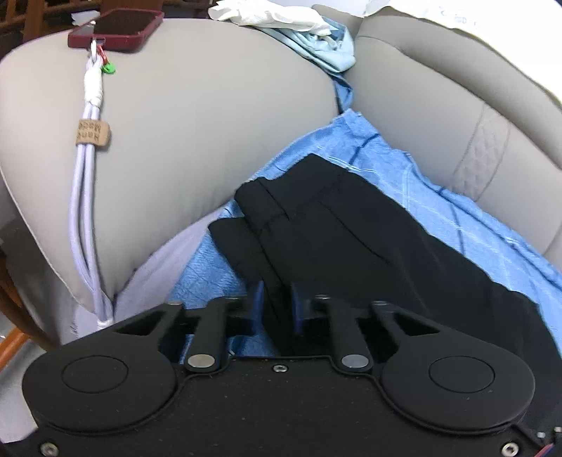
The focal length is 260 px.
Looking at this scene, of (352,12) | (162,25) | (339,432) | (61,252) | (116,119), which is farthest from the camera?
(352,12)

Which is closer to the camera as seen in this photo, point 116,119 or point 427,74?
point 116,119

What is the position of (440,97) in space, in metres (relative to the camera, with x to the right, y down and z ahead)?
(0.347, -0.271, 0.449)

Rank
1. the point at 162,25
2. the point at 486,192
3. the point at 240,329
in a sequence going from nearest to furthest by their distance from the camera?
the point at 240,329 → the point at 162,25 → the point at 486,192

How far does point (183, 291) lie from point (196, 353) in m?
0.13

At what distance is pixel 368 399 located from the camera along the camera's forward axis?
0.149ft

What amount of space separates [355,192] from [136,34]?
28.1 cm

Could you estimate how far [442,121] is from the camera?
457mm

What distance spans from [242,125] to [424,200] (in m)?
0.32

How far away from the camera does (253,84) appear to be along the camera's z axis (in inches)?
11.88

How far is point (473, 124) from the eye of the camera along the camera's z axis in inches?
16.83

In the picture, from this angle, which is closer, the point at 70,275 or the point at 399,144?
the point at 70,275

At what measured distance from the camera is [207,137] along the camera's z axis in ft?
0.77

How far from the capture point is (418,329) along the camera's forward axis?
0.244ft

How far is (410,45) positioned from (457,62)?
0.388ft

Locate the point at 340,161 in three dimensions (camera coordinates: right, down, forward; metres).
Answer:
(0.095, -0.097, 0.409)

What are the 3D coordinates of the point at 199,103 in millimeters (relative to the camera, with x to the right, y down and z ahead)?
(-80, -114, 228)

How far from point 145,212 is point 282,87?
0.27 meters

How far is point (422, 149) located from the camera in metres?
0.49

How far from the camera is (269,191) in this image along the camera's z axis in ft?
0.82

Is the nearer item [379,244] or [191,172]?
[191,172]

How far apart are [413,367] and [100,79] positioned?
0.24 meters

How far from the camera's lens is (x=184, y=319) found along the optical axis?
87mm
